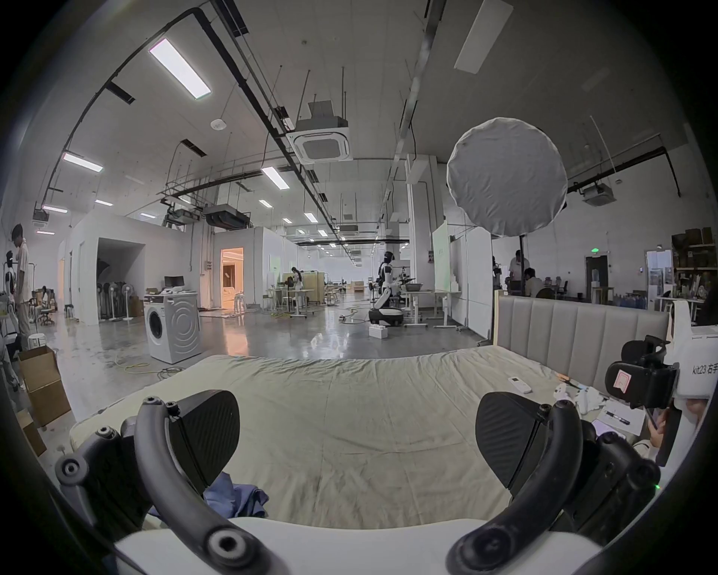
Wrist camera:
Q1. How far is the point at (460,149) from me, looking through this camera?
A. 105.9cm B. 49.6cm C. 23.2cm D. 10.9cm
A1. A

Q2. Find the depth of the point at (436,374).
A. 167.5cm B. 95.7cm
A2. B

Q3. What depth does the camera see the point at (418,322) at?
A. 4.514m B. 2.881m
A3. A

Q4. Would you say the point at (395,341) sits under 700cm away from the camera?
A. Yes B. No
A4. A

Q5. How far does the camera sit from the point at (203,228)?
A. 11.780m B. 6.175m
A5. B

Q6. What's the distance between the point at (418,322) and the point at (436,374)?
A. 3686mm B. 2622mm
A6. A

